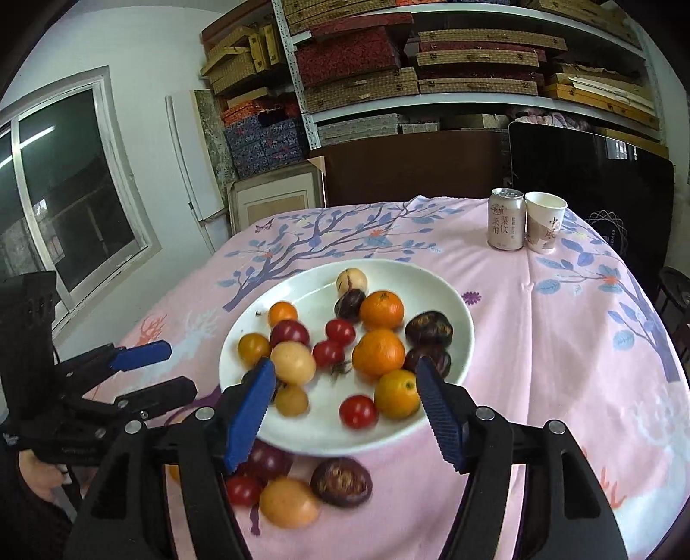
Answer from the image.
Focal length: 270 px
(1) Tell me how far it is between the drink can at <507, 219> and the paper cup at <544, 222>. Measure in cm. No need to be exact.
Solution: 6 cm
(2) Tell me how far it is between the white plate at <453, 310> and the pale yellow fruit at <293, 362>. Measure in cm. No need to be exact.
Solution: 16 cm
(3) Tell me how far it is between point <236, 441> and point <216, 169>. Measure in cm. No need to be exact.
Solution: 172 cm
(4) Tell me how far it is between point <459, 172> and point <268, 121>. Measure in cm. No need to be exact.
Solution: 113 cm
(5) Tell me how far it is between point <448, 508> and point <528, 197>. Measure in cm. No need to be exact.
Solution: 41 cm
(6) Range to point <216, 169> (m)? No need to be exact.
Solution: 1.37 m
